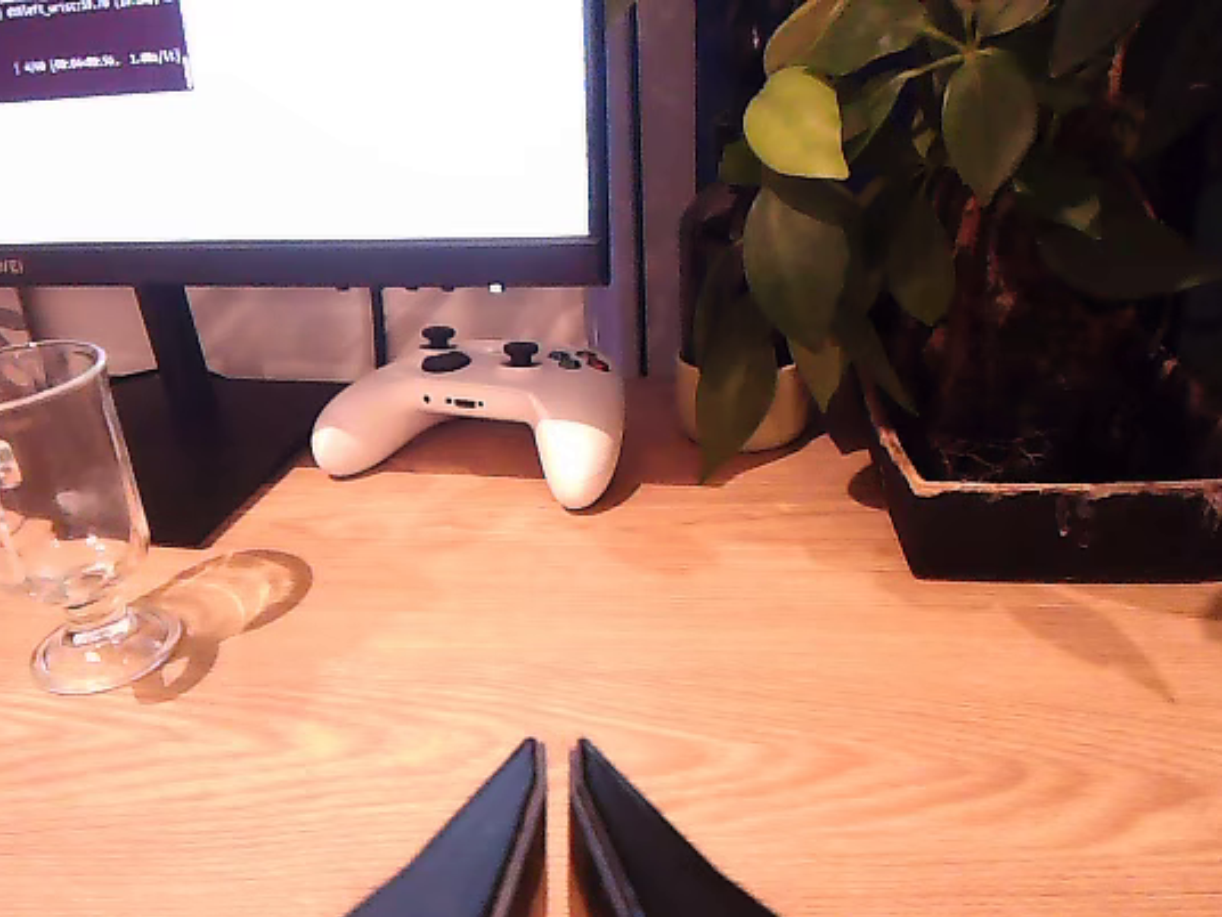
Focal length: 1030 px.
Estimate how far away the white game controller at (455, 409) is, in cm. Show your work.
Physical size ≈ 14.7 cm
Edges: (341, 394), (621, 433)
Apparent size = sqrt((621 - 341)^2 + (433 - 394)^2) = 283 px
Distance from the camera = focal length * physical size / apparent size = 1030 * 14.7 / 283 = 53.5 cm
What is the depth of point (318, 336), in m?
0.612
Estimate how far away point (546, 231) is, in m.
0.410
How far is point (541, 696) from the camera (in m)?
0.361
